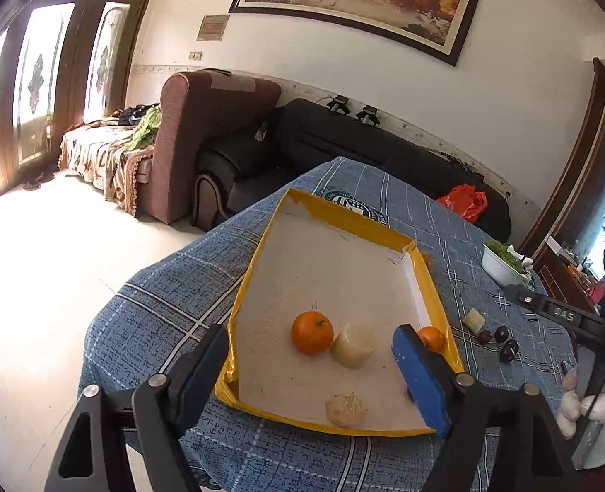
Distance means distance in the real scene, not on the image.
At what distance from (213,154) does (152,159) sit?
0.376 meters

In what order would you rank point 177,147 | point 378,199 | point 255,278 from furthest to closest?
point 177,147 > point 378,199 > point 255,278

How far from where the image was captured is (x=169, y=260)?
0.247m

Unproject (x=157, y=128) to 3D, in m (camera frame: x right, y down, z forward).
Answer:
(-1.022, -0.834, 1.447)

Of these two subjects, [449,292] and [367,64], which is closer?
[449,292]

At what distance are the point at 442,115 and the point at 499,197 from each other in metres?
0.715

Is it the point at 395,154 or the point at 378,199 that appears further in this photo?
the point at 395,154

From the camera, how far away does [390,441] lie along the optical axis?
15.7 centimetres

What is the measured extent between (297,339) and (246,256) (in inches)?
4.96

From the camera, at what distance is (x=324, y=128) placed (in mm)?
1556

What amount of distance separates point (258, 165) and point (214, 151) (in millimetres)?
277

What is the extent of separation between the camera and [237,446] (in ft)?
0.418

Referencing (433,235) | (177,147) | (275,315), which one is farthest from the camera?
(177,147)

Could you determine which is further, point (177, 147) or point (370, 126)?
point (370, 126)

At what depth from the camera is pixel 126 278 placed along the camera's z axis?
3.414 feet

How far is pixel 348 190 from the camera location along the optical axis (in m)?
0.597

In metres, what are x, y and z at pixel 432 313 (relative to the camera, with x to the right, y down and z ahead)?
(0.165, 0.084, 0.285)

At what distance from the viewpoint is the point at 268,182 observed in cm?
138.1

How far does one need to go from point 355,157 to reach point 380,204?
1.073m

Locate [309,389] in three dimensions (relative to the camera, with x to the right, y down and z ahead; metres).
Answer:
(0.005, 0.117, 0.185)

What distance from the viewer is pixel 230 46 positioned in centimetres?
166.3

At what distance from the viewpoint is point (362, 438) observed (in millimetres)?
156

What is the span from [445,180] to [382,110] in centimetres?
67.5
